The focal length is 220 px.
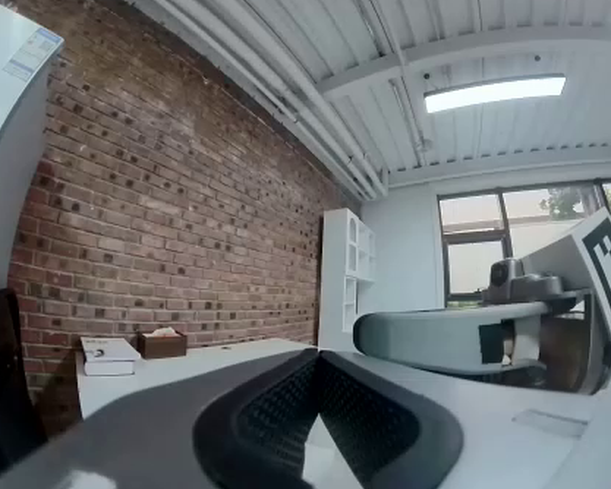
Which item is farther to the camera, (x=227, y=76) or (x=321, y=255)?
(x=321, y=255)

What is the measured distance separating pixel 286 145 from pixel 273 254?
41.43 inches

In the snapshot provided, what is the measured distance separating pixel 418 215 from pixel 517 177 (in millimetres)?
1770

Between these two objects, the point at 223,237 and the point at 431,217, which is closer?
the point at 223,237

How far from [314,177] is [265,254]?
3.740ft

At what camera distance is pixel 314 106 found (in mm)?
1821

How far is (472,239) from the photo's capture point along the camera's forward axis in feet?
9.575

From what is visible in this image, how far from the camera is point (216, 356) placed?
1028mm

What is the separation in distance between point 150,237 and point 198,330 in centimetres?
56.9

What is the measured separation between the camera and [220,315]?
1.296 m

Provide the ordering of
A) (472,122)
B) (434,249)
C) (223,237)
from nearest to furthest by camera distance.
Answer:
1. (223,237)
2. (472,122)
3. (434,249)

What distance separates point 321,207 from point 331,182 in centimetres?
48.8

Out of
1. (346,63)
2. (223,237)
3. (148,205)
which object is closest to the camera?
(148,205)

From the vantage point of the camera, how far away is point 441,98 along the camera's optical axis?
4.593 ft

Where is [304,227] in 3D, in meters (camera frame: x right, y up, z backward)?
(-0.015, 0.163, -2.128)

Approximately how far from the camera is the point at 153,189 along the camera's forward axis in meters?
1.010

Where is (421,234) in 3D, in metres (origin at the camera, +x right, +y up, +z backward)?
(1.713, 0.143, -3.031)

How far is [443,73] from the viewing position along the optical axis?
1541 millimetres

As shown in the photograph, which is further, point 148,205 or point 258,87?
point 258,87

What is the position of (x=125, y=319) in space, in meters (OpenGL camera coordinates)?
(-0.834, -0.345, -0.845)

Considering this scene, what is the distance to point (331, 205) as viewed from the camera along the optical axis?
2667 millimetres

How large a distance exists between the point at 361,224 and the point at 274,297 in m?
1.388

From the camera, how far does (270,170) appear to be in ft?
5.882
